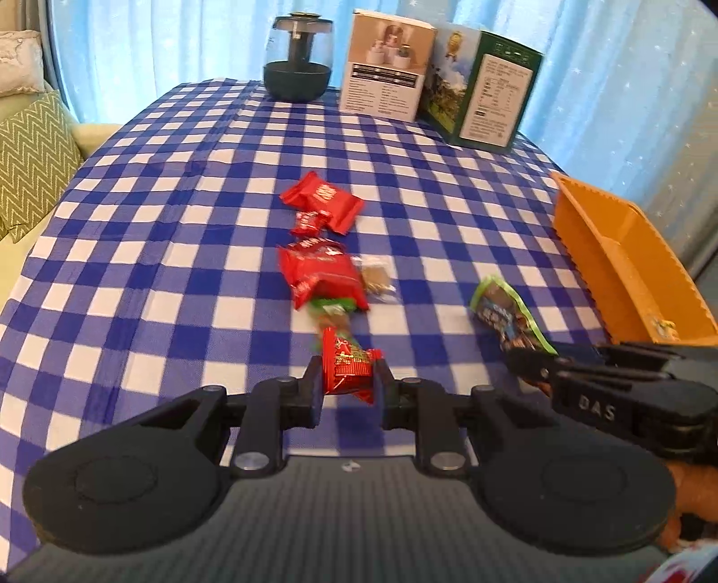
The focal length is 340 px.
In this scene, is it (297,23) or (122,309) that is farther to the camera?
(297,23)

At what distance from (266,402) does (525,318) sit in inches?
7.40

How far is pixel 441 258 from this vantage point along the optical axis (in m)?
0.30

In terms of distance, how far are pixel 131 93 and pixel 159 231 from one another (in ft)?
3.24

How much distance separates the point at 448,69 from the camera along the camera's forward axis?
1.504 feet

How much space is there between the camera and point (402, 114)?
0.53 metres

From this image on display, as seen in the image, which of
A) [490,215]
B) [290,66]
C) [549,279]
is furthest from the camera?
[290,66]

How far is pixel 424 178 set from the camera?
39.6 cm

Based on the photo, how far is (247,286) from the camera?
0.25 metres

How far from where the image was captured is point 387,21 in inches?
16.04

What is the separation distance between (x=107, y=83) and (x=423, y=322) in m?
1.28

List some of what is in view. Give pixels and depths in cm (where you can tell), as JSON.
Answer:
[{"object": "white box", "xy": [386, 67], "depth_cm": 46.7}, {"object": "blue checked tablecloth", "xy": [180, 215], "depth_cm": 28.6}, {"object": "dark glass jar", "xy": [299, 58]}, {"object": "clear-wrapped brown sweet", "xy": [376, 280]}, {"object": "green box", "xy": [487, 90], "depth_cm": 42.4}, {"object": "zigzag cushion", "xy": [32, 157]}]

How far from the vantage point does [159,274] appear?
23.9cm

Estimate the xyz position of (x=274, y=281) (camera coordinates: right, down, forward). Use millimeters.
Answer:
(-58, -2, 255)

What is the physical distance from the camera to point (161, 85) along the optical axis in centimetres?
78.8

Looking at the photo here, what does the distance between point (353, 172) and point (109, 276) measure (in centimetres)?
28.3

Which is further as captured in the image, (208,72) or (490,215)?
(208,72)

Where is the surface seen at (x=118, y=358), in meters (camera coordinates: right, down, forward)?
(-0.158, 0.051, 0.186)
